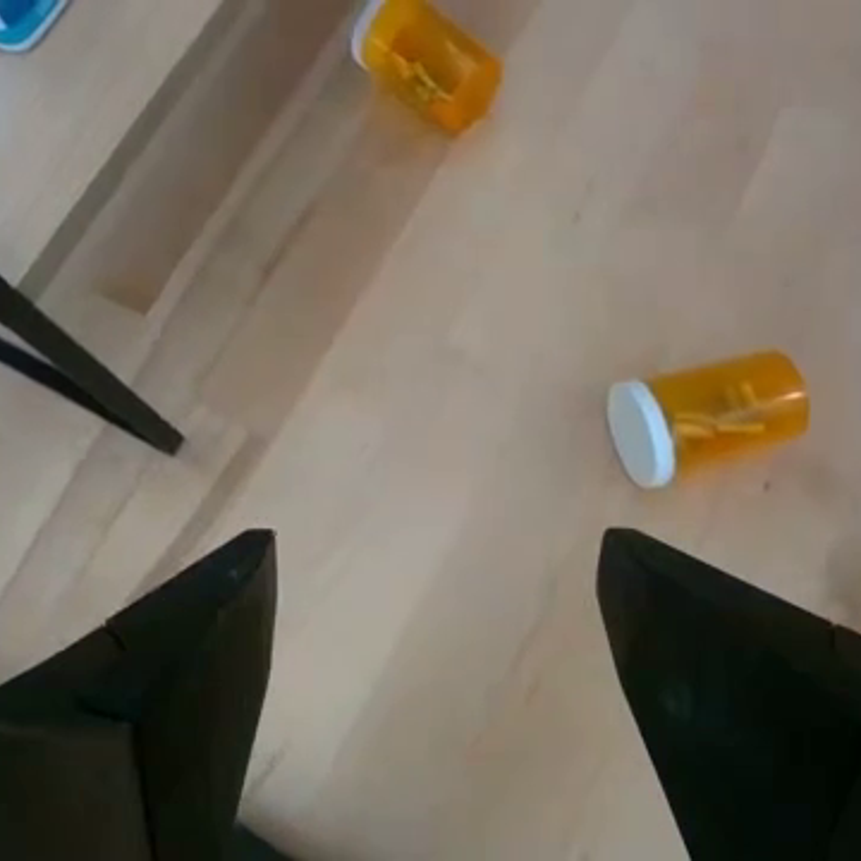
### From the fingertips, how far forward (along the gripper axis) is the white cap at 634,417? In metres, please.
0.197 m

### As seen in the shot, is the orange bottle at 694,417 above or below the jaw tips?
above

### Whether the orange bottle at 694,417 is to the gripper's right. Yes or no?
yes

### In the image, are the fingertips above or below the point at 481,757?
above

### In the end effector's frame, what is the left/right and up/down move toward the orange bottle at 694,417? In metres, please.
right 0.121 m, down 0.039 m

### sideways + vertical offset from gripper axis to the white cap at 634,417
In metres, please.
right 0.099 m, down 0.041 m

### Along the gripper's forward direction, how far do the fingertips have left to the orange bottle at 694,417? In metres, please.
0.191 m

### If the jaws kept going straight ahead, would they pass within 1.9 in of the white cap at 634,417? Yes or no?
no

